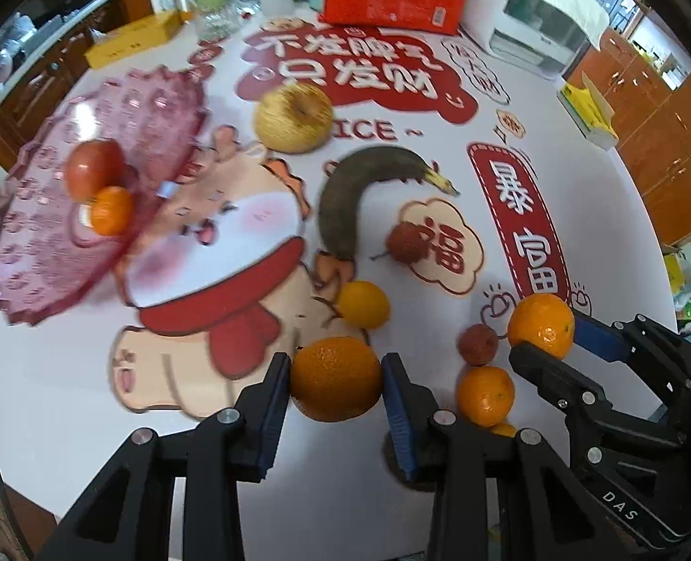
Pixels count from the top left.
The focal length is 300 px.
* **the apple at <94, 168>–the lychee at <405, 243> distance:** 27 centimeters
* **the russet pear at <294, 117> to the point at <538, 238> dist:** 27 centimeters
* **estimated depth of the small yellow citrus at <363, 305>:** 19 centimeters
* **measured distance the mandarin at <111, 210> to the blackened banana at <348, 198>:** 19 centimeters
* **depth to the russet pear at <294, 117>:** 21 centimeters
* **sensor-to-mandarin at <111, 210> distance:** 18 centimeters
